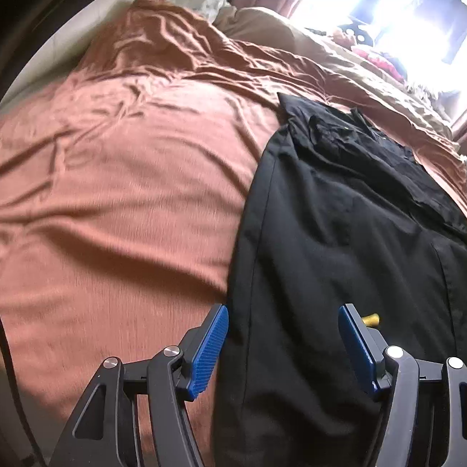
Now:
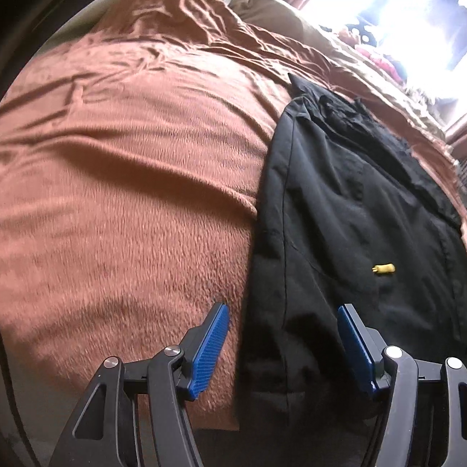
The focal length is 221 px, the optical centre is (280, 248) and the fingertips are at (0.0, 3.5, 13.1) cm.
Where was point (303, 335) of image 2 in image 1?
[265, 407]
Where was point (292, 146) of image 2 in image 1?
[268, 198]
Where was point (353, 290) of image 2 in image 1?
[324, 356]
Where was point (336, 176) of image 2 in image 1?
[320, 221]
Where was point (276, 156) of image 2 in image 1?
[249, 217]
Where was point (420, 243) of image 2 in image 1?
[417, 276]
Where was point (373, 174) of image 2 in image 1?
[364, 207]
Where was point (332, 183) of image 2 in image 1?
[314, 232]
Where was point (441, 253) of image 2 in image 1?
[442, 282]
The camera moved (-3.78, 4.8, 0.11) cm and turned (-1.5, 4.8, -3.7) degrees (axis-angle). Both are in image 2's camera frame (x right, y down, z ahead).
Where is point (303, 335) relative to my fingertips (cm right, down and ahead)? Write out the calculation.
In image 1: (265, 407)
Lens distortion: too large to triangulate
Depth by eye ≈ 11.9 cm
Right of the camera ≈ 1.3 cm
Down from the camera ≈ 5.0 cm
From the fingertips = (right, down, depth) − fingertips = (1.3, 5.0, 11.9) − (0.0, 3.5, 13.1) = (1.3, 1.5, -1.2) cm
Is that point where the fingertips would close? maybe
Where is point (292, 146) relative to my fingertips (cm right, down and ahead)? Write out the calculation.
In image 1: (268, 198)
Lens distortion: too large to triangulate
Depth by eye ≈ 20.9 cm
Right of the camera ≈ 1.2 cm
Down from the camera ≈ -10.5 cm
From the fingertips = (right, down, depth) − fingertips = (1.2, -10.5, 20.9) − (0.0, 3.5, 13.1) = (1.2, -14.0, 7.8) cm
Is that point where the fingertips would close? no
